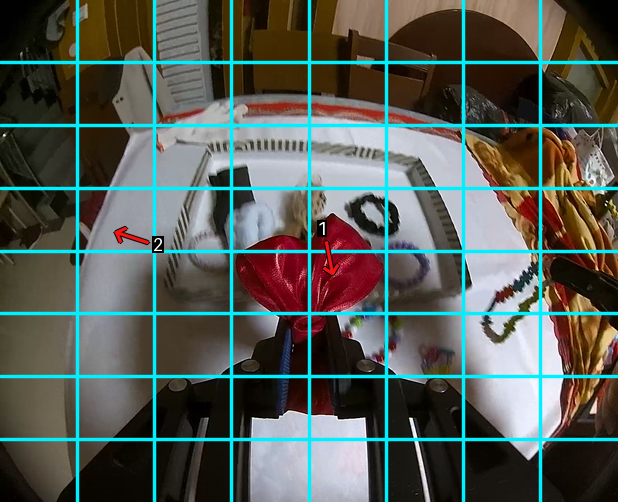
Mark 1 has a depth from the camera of 119mm.
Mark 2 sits 250mm from the camera.
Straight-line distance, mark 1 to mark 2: 315mm.
